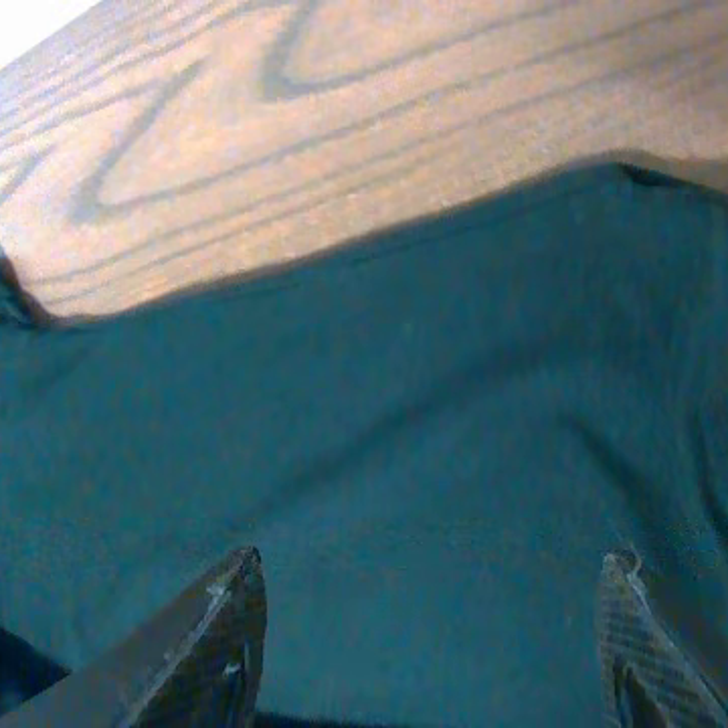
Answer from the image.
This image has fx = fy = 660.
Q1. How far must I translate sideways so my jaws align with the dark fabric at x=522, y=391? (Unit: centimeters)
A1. 3.5 centimeters right

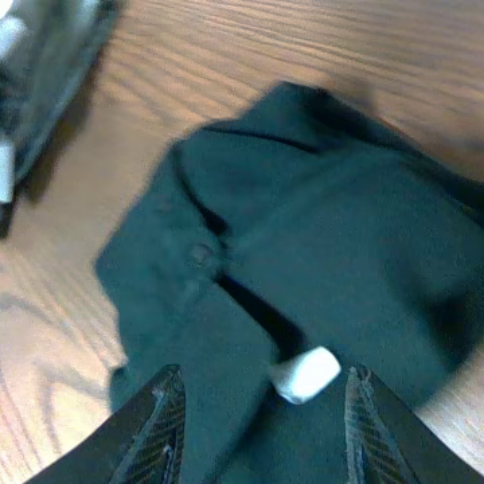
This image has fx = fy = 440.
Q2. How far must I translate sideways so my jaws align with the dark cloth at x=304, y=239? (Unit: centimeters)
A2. 1.5 centimeters right

